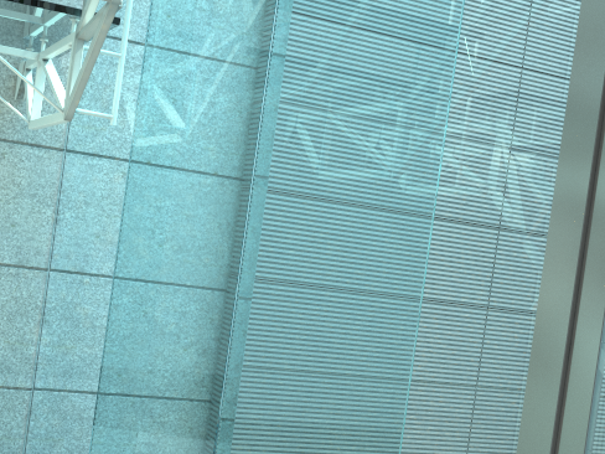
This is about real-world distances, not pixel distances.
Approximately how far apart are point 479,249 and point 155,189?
57.1 inches

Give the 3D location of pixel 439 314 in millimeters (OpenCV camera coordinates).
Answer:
(166, 106, 1321)

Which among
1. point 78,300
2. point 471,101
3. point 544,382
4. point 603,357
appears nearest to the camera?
point 603,357

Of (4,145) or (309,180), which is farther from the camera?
(4,145)

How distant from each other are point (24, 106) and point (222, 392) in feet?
6.50

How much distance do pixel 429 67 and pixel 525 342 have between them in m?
0.44

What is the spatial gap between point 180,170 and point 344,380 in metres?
1.00

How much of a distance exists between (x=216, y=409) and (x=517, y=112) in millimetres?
993

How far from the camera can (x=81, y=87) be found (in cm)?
273

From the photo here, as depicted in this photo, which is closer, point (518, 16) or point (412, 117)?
point (518, 16)

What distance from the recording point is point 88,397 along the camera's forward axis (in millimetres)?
2943

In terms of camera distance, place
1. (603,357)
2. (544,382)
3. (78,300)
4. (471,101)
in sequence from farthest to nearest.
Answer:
(78,300) → (471,101) → (544,382) → (603,357)

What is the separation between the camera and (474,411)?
122 cm

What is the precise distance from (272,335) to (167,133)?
0.89m

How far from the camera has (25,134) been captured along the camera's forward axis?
3.69 metres

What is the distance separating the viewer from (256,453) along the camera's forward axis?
1.80 meters

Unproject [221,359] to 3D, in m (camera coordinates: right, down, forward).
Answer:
(-0.15, 0.24, 2.02)

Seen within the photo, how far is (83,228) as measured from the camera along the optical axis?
3276 millimetres

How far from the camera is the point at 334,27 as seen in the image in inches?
68.6

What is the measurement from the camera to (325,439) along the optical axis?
157cm

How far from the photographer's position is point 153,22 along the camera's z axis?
2.83 metres

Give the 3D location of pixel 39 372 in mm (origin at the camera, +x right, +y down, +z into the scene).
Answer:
(-858, 477, 3625)

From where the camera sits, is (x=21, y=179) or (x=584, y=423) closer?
(x=584, y=423)
